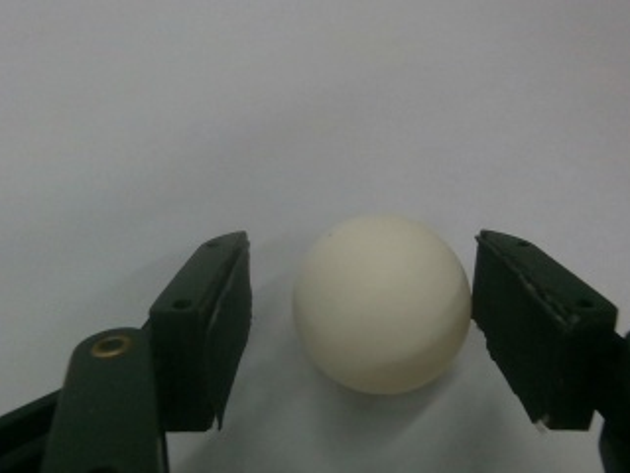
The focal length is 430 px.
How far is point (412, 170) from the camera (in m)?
0.149
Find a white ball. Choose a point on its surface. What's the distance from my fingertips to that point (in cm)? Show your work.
Where the fingertips would meet: pixel (357, 265), depth ≈ 11.4 cm
White ball: pixel (382, 294), depth ≈ 8.3 cm
Ahead = object depth − fingertip depth = 8.3 − 11.4 = -3.1 cm
Right of the fingertips ≈ 0.2 cm
Down from the fingertips ≈ 0.4 cm
Total distance = √(ahead² + right² + down²) = √((-3.1)² + 0.2² + 0.4²) = 3.1 cm
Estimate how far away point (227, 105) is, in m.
0.156
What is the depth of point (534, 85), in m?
0.185
